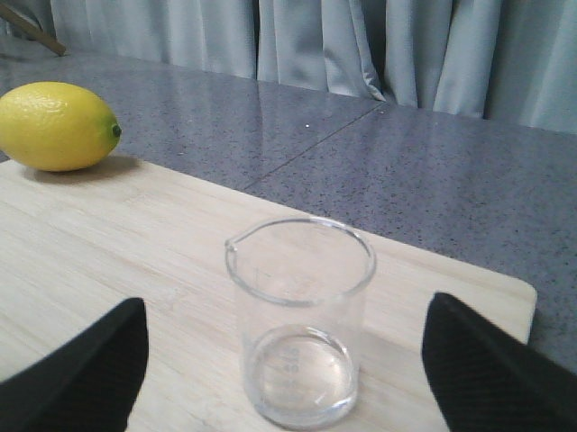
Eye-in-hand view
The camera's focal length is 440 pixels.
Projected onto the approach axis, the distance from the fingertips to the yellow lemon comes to 0.197 m.
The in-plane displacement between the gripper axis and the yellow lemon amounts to 0.152 m to the left and 0.017 m up.
